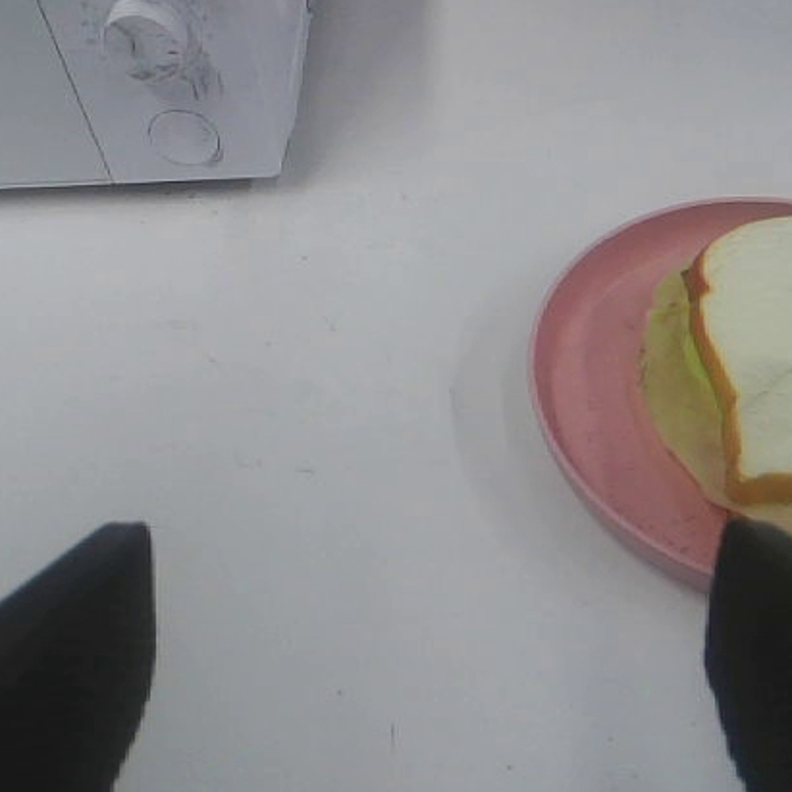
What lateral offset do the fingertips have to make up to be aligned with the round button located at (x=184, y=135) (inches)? left 4.7 in
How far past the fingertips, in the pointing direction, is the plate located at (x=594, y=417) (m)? 0.278 m
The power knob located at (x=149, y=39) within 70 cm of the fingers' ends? yes
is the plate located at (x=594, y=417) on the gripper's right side yes
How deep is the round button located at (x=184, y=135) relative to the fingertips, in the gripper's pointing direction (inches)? 15.9 in
